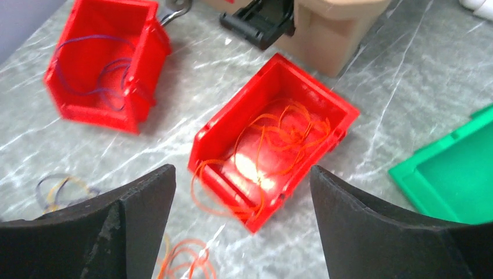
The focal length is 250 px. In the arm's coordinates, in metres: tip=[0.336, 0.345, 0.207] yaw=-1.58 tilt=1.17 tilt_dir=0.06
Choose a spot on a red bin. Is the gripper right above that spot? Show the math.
Red bin: at (113, 47)
Going straight down, the gripper lands at: (269, 194)
Gap right in the picture ≈ -0.255 m
Gap up in the picture ≈ 0.241 m
Picture right, in the arm's axes = (cos(yaw), sin(yaw)) = (cos(-1.58), sin(-1.58)) = (-0.009, -1.000)
Picture up, in the arm's axes = (-sin(yaw), cos(yaw)) = (1.000, -0.009)
Move = gap right * picture right + gap up * picture up = -0.255 * (-0.009, -1.000) + 0.241 * (1.000, -0.009) = (0.243, 0.253) m
Target = tip + move = (0.336, 0.345) + (0.243, 0.253) = (0.579, 0.598) m
Length of the move = sqrt(0.243^2 + 0.253^2) = 0.351 m
Lined up (within 0.02 m)? 0.351 >= 0.02, so no
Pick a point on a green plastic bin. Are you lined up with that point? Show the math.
Green plastic bin: at (444, 177)
Going straight down, the gripper lands at: (269, 194)
Gap right in the picture ≈ 0.218 m
Gap up in the picture ≈ 0.018 m
Picture right, in the arm's axes = (cos(yaw), sin(yaw)) = (cos(-1.58), sin(-1.58)) = (-0.009, -1.000)
Picture up, in the arm's axes = (-sin(yaw), cos(yaw)) = (1.000, -0.009)
Move = gap right * picture right + gap up * picture up = 0.218 * (-0.009, -1.000) + 0.018 * (1.000, -0.009) = (0.016, -0.218) m
Target = tip + move = (0.336, 0.345) + (0.016, -0.218) = (0.352, 0.127) m
Length of the move = sqrt(0.016^2 + (-0.218)^2) = 0.219 m
Lined up (within 0.02 m)? 0.219 >= 0.02, so no
